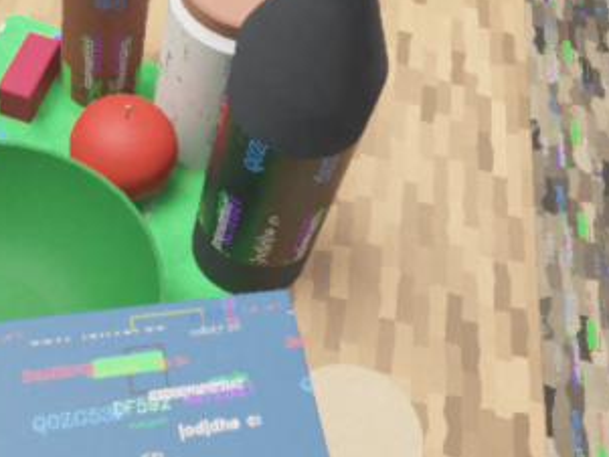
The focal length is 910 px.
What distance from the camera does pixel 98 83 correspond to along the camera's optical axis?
0.59 metres

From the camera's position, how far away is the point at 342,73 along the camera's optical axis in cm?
41.1

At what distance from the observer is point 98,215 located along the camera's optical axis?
0.53 metres

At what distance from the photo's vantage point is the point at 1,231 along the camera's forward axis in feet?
1.78

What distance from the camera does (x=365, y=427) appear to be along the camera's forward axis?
541mm

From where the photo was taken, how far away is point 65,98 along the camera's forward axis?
2.047 feet

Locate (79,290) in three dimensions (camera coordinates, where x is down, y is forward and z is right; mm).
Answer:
(36, 539, -132)

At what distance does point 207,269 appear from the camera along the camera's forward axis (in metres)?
0.57

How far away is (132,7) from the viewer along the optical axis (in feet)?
1.79

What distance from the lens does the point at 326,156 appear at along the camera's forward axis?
1.488 ft
